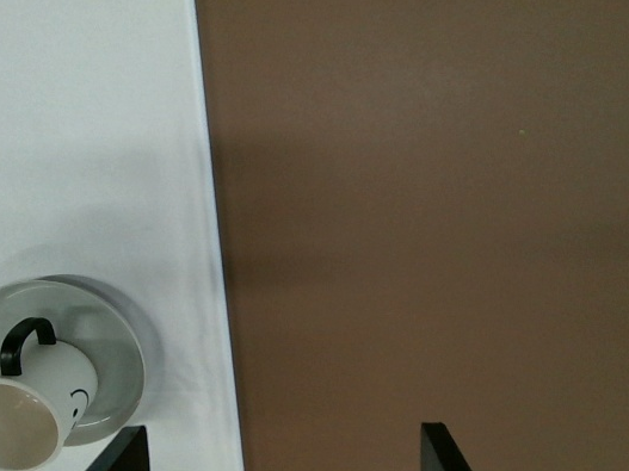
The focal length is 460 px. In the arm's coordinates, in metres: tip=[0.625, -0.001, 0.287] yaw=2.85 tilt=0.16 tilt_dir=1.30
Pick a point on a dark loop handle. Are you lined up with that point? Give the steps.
Dark loop handle: at (17, 336)
Spot straight below the gripper: (300, 243)
Error right in the image ≈ -0.248 m
Error up in the image ≈ -0.066 m
Image right, in the arm's axes = (cos(yaw), sin(yaw)) = (cos(2.85), sin(2.85)) = (-0.958, 0.287)
Image up, in the arm's axes = (-sin(yaw), cos(yaw)) = (-0.287, -0.958)
Move = error right × image right + error up × image up = -0.248 × (-0.958, 0.287) + (-0.066) × (-0.287, -0.958) = (0.257, -0.008) m
Target = tip + move = (0.625, -0.001) + (0.257, -0.008) = (0.882, -0.009) m
Distance to move = √(0.257² + (-0.008)²) = 0.257 m
Lined up (within 0.02 m)? 0.257 ≥ 0.02, so no
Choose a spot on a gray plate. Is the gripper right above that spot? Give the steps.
Gray plate: at (86, 321)
Spot straight below the gripper: (300, 243)
Error right in the image ≈ -0.214 m
Error up in the image ≈ -0.076 m
Image right, in the arm's axes = (cos(yaw), sin(yaw)) = (cos(2.85), sin(2.85)) = (-0.958, 0.287)
Image up, in the arm's axes = (-sin(yaw), cos(yaw)) = (-0.287, -0.958)
Move = error right × image right + error up × image up = -0.214 × (-0.958, 0.287) + (-0.076) × (-0.287, -0.958) = (0.227, 0.011) m
Target = tip + move = (0.625, -0.001) + (0.227, 0.011) = (0.852, 0.010) m
Distance to move = √(0.227² + 0.011²) = 0.227 m
Lined up (within 0.02 m)? 0.227 ≥ 0.02, so no
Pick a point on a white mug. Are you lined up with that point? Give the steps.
White mug: at (14, 417)
Spot straight below the gripper: (300, 243)
Error right in the image ≈ -0.256 m
Error up in the image ≈ -0.138 m
Image right, in the arm's axes = (cos(yaw), sin(yaw)) = (cos(2.85), sin(2.85)) = (-0.958, 0.287)
Image up, in the arm's axes = (-sin(yaw), cos(yaw)) = (-0.287, -0.958)
Move = error right × image right + error up × image up = -0.256 × (-0.958, 0.287) + (-0.138) × (-0.287, -0.958) = (0.285, 0.059) m
Target = tip + move = (0.625, -0.001) + (0.285, 0.059) = (0.910, 0.058) m
Distance to move = √(0.285² + 0.059²) = 0.291 m
Lined up (within 0.02 m)? 0.291 ≥ 0.02, so no
